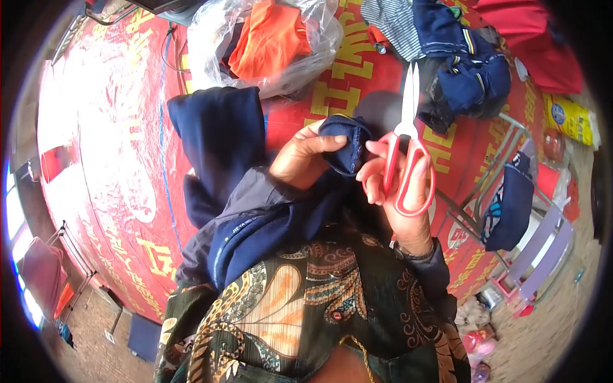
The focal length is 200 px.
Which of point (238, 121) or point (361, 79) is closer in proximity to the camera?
point (238, 121)

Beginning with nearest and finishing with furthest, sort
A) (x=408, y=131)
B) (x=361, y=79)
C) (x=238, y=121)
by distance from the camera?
(x=408, y=131) < (x=238, y=121) < (x=361, y=79)

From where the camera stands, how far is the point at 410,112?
193 millimetres

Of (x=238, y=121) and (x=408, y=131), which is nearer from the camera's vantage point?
(x=408, y=131)

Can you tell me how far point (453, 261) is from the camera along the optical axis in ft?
3.754

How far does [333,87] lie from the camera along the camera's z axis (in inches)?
25.59

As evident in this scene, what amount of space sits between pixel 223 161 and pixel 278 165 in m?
0.122

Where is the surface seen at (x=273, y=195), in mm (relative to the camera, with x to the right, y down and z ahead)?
(-43, 1, 232)

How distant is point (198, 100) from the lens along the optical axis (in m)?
0.269

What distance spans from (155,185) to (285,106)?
2.522 feet

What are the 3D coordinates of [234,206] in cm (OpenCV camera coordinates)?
(-10.1, 1.6, 25.0)

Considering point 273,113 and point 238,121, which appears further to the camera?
point 273,113

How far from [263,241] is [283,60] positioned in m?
0.516

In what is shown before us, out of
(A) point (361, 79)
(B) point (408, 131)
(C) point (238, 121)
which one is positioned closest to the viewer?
(B) point (408, 131)

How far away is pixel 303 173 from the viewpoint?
0.249 metres

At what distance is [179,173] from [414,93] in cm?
92.0

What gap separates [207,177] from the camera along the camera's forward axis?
301 mm

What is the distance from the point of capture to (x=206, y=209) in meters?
0.306

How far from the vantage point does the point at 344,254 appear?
0.742 ft

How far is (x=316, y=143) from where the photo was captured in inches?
8.96

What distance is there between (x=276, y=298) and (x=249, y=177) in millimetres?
156

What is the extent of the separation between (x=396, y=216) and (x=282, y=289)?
0.175m

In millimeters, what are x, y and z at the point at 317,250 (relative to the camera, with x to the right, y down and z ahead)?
(10, 67, 229)
